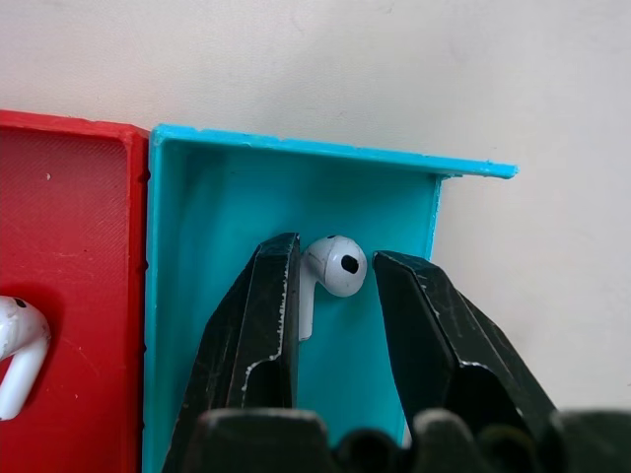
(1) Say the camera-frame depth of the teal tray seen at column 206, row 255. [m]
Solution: It's 0.092m away.
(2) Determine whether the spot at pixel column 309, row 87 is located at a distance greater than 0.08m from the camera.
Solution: Yes
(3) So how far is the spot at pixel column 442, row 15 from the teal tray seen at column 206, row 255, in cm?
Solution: I'd say 9.1cm.
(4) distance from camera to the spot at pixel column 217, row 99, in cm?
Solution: The spot at pixel column 217, row 99 sits about 9.8cm away.
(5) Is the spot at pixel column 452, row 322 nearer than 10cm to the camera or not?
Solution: Yes
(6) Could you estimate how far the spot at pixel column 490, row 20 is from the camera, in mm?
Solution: 109mm from the camera.
